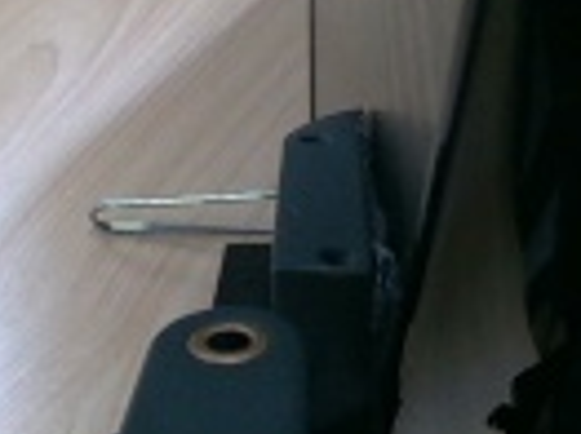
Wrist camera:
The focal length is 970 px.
Kindly provide the distance between pixel <64, 135> and pixel <281, 50>.
A. 20.1 centimetres
B. 10.0 centimetres
=> B
closer to camera: pixel <436, 316> or pixel <64, 135>?
A. pixel <436, 316>
B. pixel <64, 135>
=> A
Report the depth value at pixel <339, 294>.
A. 8.2 centimetres
B. 15.1 centimetres
=> A
